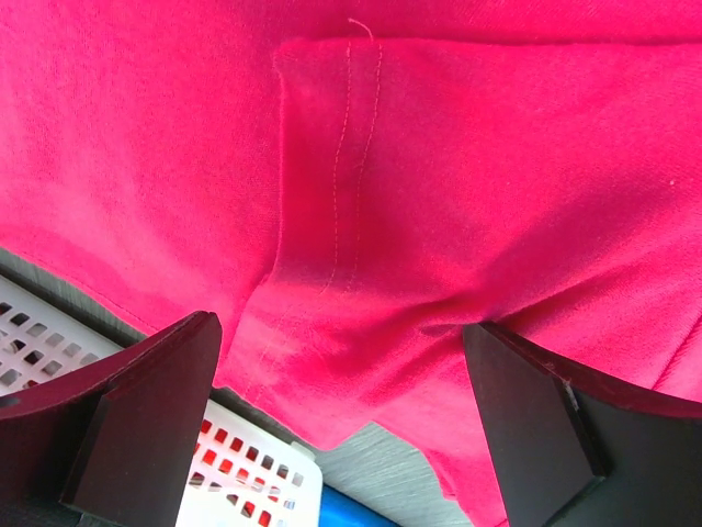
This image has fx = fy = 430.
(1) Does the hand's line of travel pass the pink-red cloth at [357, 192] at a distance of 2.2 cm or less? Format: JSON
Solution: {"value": false}
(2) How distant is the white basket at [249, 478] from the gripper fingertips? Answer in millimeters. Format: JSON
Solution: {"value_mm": 142}
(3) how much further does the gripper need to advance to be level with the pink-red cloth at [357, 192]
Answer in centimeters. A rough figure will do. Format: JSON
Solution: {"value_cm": 1}
